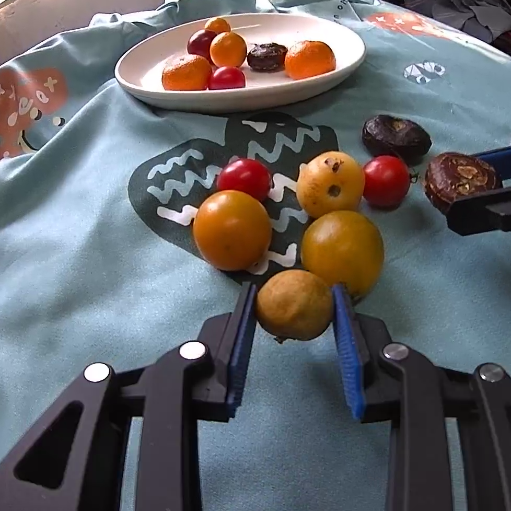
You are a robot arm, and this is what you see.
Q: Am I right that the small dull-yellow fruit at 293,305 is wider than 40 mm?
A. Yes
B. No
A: B. No
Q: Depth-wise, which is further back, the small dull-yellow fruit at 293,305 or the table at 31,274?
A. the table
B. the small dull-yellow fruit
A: A. the table
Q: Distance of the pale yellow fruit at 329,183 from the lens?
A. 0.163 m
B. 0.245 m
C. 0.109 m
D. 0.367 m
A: A. 0.163 m
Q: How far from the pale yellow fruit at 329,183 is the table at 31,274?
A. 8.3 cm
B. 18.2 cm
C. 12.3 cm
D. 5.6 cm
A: B. 18.2 cm
